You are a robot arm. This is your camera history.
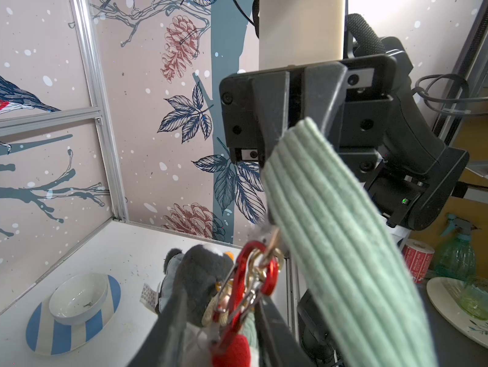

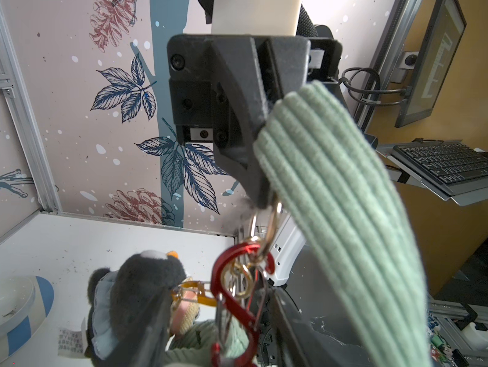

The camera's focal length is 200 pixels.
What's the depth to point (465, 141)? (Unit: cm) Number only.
74.7
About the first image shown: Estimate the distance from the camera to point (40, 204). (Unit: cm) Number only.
57.5
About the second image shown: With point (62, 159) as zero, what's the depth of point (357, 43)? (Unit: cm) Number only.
-9.9
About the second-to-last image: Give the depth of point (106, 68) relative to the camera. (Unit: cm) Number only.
64.1
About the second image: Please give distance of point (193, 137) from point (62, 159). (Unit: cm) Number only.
78.5
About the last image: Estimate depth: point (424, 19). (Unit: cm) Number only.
53.4
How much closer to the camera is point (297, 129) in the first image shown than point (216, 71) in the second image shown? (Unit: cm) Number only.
3.5
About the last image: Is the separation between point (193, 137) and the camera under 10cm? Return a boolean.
false
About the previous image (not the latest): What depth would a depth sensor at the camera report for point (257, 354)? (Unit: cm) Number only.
9.8
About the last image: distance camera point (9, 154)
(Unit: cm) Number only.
58.4
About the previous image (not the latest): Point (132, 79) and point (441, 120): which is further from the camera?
point (132, 79)
